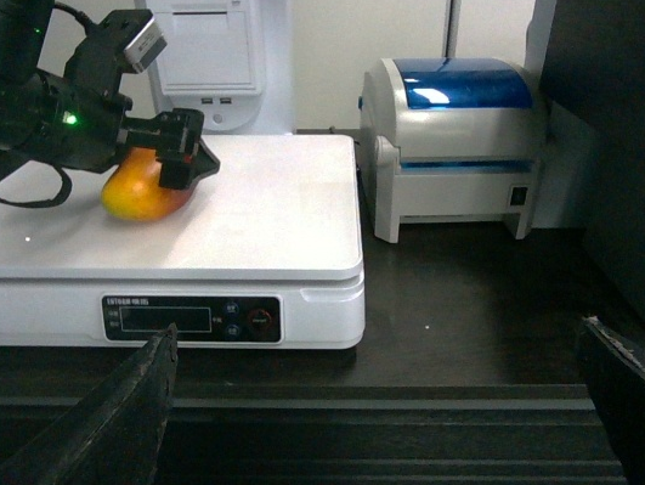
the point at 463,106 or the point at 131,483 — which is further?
the point at 463,106

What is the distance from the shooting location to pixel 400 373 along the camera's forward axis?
38.4 centimetres

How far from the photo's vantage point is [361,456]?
41.8 cm

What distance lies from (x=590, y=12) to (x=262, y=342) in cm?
36.5

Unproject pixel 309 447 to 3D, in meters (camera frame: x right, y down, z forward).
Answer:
(-0.011, 0.170, 0.408)

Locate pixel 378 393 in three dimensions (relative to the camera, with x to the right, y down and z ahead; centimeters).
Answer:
(4.3, 11.5, 37.6)

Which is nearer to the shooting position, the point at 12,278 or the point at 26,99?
the point at 26,99

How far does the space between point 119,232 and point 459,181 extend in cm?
32.6

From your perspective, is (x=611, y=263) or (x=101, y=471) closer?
(x=101, y=471)

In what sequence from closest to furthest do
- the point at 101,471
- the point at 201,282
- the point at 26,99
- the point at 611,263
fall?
the point at 101,471
the point at 26,99
the point at 201,282
the point at 611,263

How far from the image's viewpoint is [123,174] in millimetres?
377

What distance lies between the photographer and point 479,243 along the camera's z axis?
1.758 feet

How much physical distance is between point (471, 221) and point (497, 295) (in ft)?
0.450

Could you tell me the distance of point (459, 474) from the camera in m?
0.438

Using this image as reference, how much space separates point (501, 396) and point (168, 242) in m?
0.283

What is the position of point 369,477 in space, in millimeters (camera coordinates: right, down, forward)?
(42, 206, 432)

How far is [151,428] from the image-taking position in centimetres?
9.2

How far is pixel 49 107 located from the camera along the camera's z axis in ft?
0.951

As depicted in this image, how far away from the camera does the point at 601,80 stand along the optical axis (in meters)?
0.366

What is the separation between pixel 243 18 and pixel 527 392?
47.8 cm

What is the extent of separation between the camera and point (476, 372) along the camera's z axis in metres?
0.385

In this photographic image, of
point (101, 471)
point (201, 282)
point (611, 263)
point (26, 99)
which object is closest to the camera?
point (101, 471)

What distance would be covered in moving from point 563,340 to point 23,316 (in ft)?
1.411
